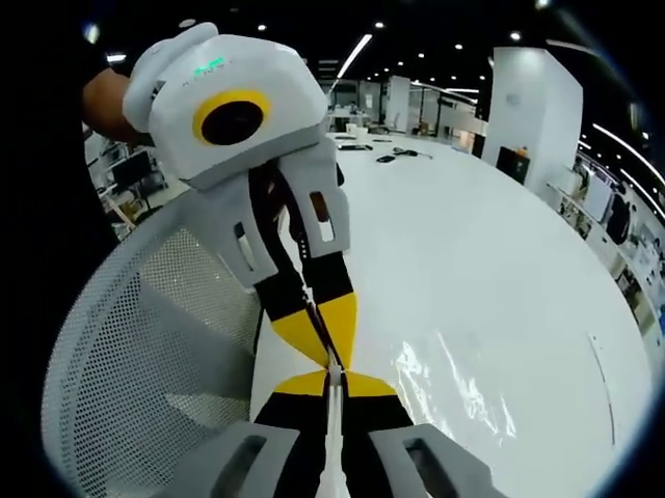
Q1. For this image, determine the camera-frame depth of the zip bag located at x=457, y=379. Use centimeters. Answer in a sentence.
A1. The estimated depth of the zip bag located at x=457, y=379 from the camera is 19.6 centimeters.

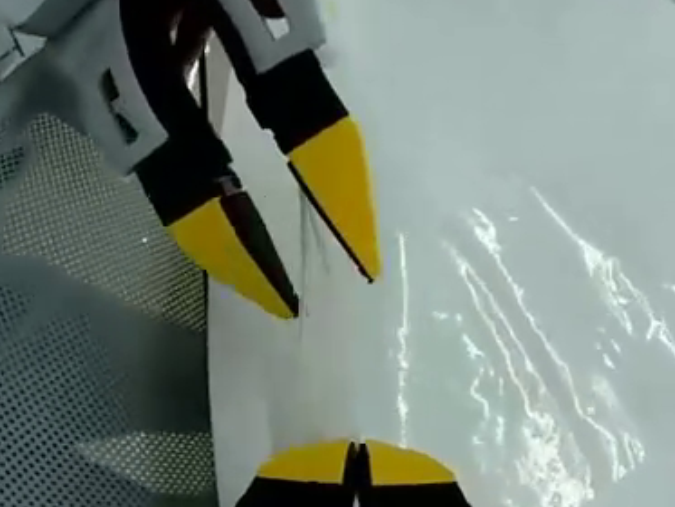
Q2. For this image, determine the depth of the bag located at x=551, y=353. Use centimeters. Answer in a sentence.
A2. The estimated depth of the bag located at x=551, y=353 from the camera is 16.6 centimeters.

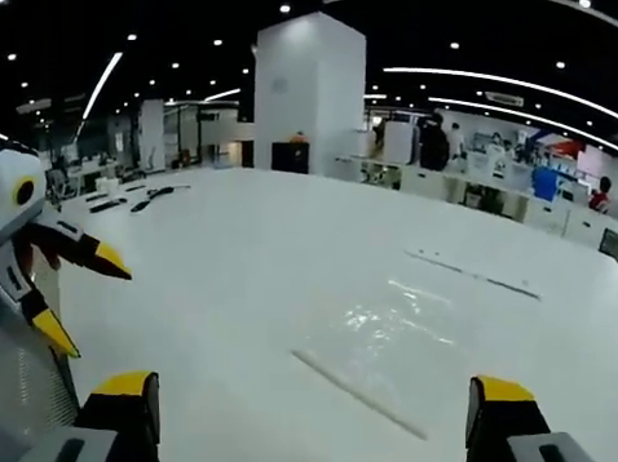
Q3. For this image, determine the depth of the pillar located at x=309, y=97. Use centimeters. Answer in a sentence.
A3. The estimated depth of the pillar located at x=309, y=97 from the camera is 260.7 centimeters.

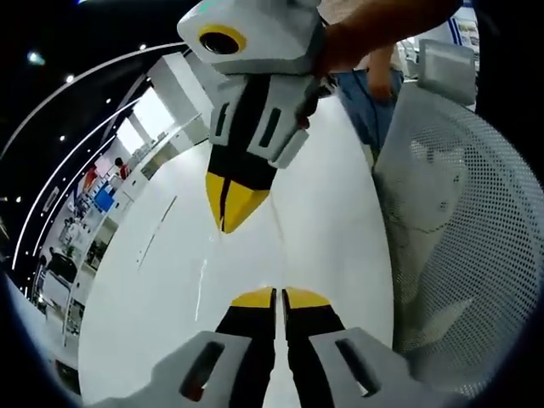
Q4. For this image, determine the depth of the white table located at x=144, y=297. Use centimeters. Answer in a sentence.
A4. The estimated depth of the white table located at x=144, y=297 from the camera is 30.4 centimeters.

